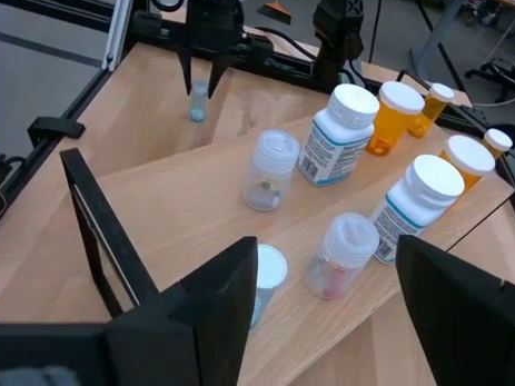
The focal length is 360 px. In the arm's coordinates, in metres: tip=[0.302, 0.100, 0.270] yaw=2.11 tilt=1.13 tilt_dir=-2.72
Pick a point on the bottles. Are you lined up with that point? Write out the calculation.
Bottles: pixel (335, 253)
Spot straight below the gripper: (253, 376)
Offset right in the image ~ 0.037 m
Offset up in the image ~ 0.060 m
Image right, in the arm's axes = (cos(yaw), sin(yaw)) = (cos(2.11), sin(2.11)) = (-0.513, 0.858)
Image up, in the arm's axes = (-sin(yaw), cos(yaw)) = (-0.858, -0.513)
Move = offset right * image right + offset up * image up = 0.037 * (-0.513, 0.858) + 0.060 * (-0.858, -0.513) = (-0.070, 0.001) m
New position = tip + move = (0.302, 0.100) + (-0.070, 0.001) = (0.232, 0.101) m
Length of the move = sqrt((-0.070)**2 + 0.001**2) = 0.070 m
Lined up (within 0.02 m)? 0.070 >= 0.02, so no
